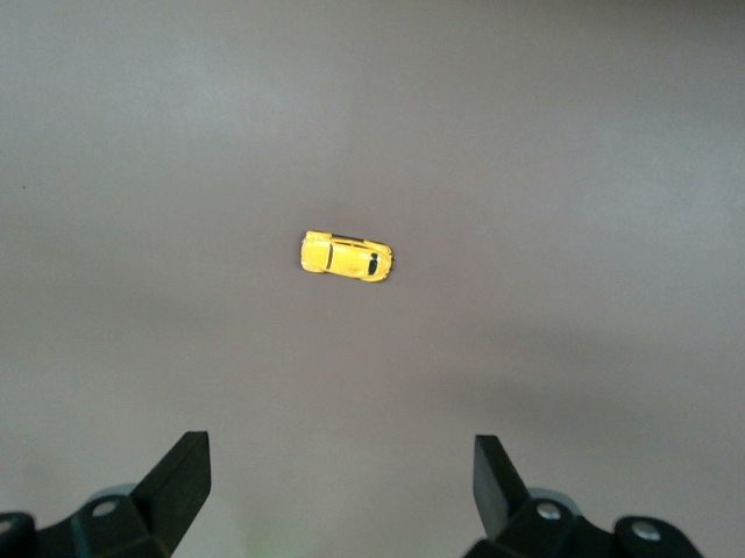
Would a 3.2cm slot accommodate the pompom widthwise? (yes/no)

No pompom in view, so I can't say.

Grasp planning: width of the yellow beetle car in cm? Roughly is fine.

4cm

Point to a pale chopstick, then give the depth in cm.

I can't see the pale chopstick here.

